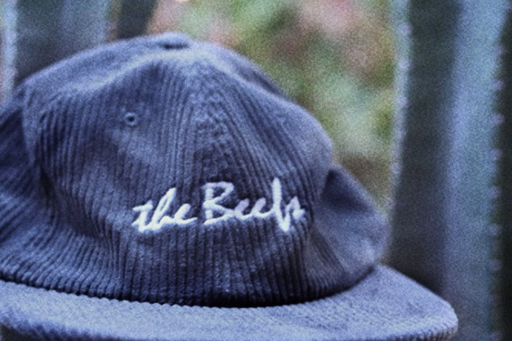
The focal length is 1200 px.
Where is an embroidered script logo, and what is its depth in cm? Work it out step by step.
Location: (217, 208)
Endpoints: (135, 211), (299, 204)
Span in pixels = √((299 − 135)² + (211 − 204)²) = 164 px
Physical span ≈ 6.4 cm
Depth = focal length × physical span / span in pixels = 1200 × 6.4 / 164 = 46.8 cm
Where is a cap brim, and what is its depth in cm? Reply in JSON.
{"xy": [234, 328], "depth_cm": 42.9}
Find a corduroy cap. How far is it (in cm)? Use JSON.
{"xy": [168, 215], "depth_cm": 46.7}
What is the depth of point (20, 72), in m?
0.572
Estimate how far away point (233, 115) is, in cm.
47.7
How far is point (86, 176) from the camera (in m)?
0.486
